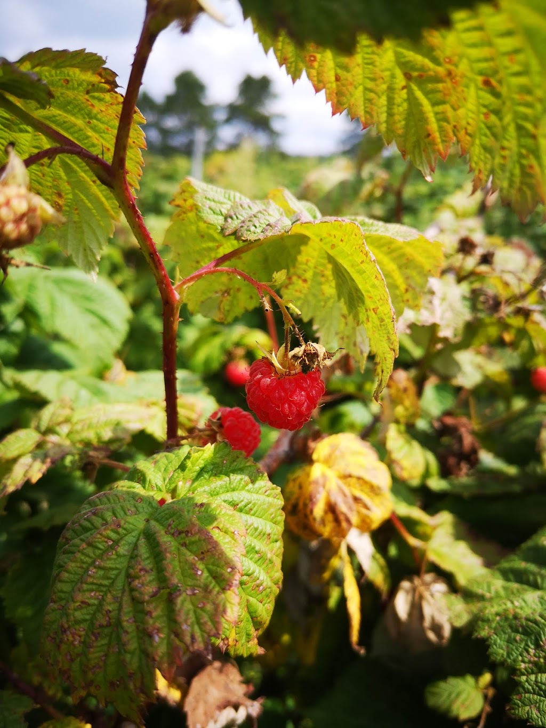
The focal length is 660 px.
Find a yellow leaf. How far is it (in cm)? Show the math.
Location: (352, 598)
Opposite edges: (344, 541), (358, 652)
Apparent span = sqrt((358 - 344)**2 + (652 - 541)**2) = 112 px
Physical span ~ 3.6 cm
Depth = focal length * physical span / apparent span = 660 * 3.6 / 112 = 21.2 cm
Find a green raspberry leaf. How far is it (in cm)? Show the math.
Location: (163, 572)
Opposite edges: (63, 677), (260, 472)
Apparent span = sqrt((260 - 63)**2 + (677 - 472)**2) = 284 px
Physical span ~ 6.2 cm
Depth = focal length * physical span / apparent span = 660 * 6.2 / 284 = 14.4 cm
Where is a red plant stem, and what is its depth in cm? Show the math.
Location: (137, 221)
Opposite edges: (149, 3), (170, 436)
Apparent span = sqrt((170 - 149)**2 + (436 - 3)**2) = 434 px
Physical span ~ 9.7 cm
Depth = focal length * physical span / apparent span = 660 * 9.7 / 434 = 14.8 cm
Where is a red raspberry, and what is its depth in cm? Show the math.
Location: (282, 395)
Opposite edges: (246, 385), (316, 405)
Apparent span = sqrt((316 - 246)**2 + (405 - 385)**2) = 73 px
Physical span ~ 1.8 cm
Depth = focal length * physical span / apparent span = 660 * 1.8 / 73 = 16.3 cm
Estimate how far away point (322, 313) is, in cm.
19.8
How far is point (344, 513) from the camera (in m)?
0.197
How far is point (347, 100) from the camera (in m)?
0.157
